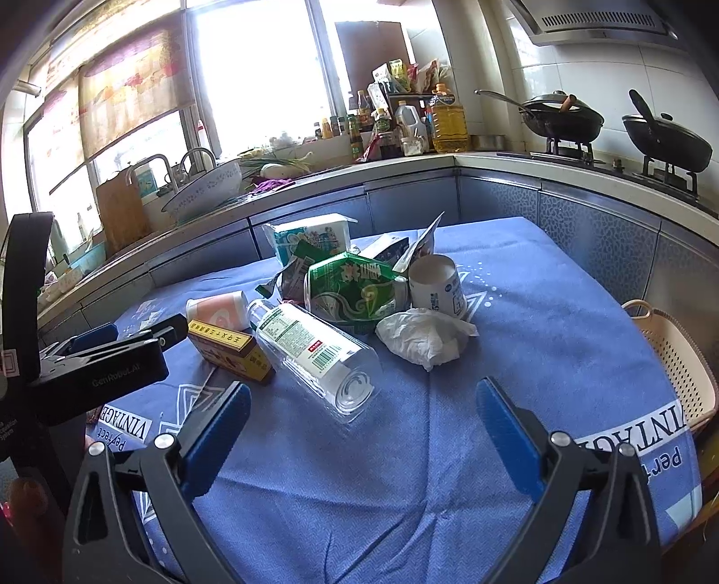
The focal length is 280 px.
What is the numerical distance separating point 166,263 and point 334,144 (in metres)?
0.955

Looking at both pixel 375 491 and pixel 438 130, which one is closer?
pixel 375 491

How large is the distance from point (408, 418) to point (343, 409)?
0.181ft

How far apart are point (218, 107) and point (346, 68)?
0.710 metres

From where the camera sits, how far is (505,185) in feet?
2.394

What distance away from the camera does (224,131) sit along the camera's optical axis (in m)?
1.103

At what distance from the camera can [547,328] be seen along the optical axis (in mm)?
248

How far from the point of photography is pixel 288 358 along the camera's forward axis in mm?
225

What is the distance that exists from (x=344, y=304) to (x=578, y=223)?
0.654 meters

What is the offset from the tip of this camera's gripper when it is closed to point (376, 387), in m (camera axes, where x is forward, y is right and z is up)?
(0.123, 0.012, -0.038)

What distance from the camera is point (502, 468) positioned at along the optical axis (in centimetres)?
16.1

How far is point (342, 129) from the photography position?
3.958 feet

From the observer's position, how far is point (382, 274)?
300 mm

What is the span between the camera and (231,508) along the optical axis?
0.167 metres

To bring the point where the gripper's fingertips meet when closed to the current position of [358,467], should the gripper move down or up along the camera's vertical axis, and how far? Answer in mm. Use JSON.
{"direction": "down", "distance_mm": 88}

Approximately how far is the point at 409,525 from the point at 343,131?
1.492 metres

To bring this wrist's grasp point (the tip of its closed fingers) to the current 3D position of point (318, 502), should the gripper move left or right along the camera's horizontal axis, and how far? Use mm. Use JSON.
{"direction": "left", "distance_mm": 34}

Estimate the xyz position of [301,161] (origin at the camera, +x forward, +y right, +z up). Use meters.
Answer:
(1.126, -0.279, 0.667)

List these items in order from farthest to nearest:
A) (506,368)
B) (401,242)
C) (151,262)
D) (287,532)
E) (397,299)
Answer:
(151,262), (401,242), (397,299), (506,368), (287,532)

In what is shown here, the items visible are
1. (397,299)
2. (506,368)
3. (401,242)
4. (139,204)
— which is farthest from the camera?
(139,204)

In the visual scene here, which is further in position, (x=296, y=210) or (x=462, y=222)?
(x=462, y=222)

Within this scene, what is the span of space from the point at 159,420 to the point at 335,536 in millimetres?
263

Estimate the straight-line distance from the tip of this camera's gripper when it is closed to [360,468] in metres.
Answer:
0.107

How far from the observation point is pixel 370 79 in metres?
1.120

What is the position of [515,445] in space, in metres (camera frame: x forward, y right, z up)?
(0.074, 0.051, -0.046)

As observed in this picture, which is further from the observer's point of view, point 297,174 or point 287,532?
point 297,174

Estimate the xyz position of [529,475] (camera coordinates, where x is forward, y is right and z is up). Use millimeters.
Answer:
(62, 51, -52)
